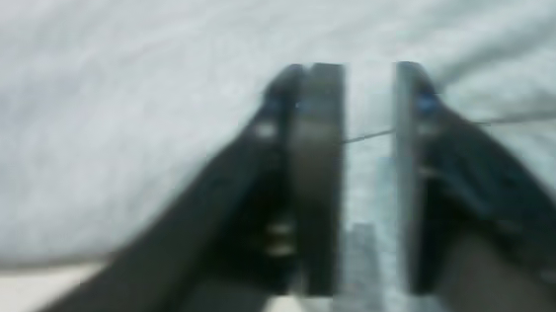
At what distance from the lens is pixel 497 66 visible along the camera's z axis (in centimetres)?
20.5

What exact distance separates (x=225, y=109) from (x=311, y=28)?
0.160ft

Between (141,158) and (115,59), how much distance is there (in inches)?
1.81

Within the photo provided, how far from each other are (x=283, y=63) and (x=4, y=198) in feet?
0.384

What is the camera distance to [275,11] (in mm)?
232

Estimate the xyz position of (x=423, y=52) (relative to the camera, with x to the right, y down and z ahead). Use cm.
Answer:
(5.9, -4.2, 21.4)

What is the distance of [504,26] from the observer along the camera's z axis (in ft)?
0.685

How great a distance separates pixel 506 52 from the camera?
206 mm

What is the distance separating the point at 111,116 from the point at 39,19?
59 millimetres

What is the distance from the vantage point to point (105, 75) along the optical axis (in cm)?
23.9

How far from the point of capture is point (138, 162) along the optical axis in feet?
0.734

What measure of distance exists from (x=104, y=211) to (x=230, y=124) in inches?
2.19

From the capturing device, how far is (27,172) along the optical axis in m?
0.234

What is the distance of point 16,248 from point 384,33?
16.2 centimetres

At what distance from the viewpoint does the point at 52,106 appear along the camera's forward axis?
0.240 meters

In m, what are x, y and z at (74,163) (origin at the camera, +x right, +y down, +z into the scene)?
(-0.076, 0.002, 0.230)

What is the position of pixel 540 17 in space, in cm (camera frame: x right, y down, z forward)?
(10.8, -5.8, 20.6)

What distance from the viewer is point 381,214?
188 millimetres
